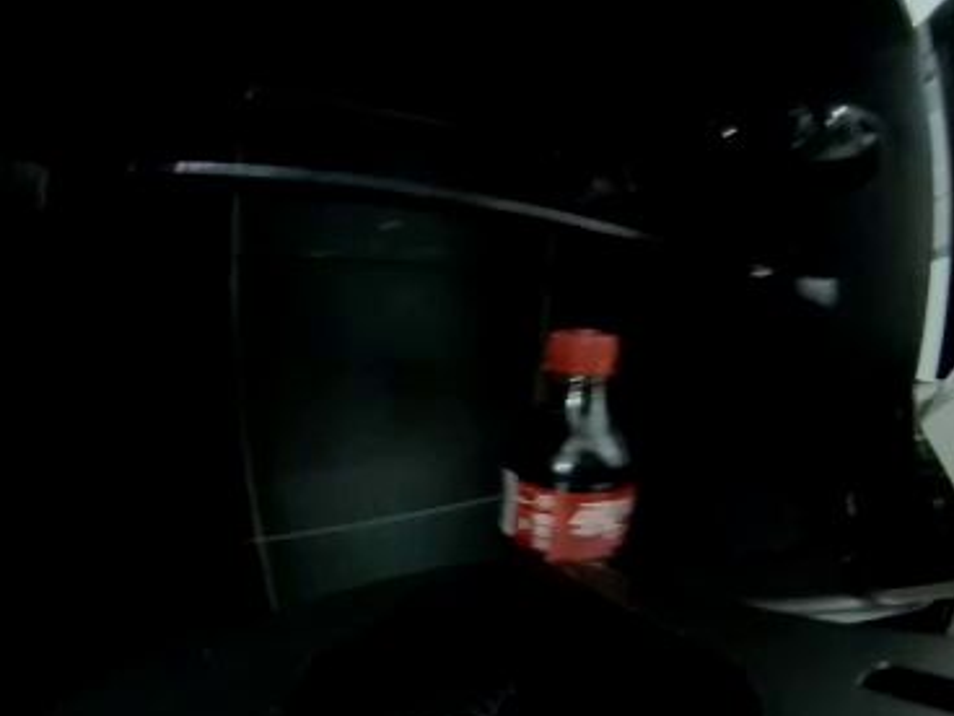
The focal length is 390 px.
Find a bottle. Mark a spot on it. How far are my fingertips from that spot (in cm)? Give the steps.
Where the fingertips would meet: at (547, 538), depth ~ 11.0 cm
Bottle: at (566, 483), depth ~ 15.3 cm
Forward = object depth - fingertip depth = 15.3 - 11.0 = 4.3 cm
Right of the fingertips ~ 1.0 cm
Down from the fingertips ~ -0.3 cm
Total distance = sqrt(forward**2 + right**2 + down**2) = sqrt(4.3**2 + 1.0**2 + (-0.3)**2) = 4.4 cm
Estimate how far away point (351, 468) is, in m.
0.286
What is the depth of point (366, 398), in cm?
28.7
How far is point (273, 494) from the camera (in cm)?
25.7
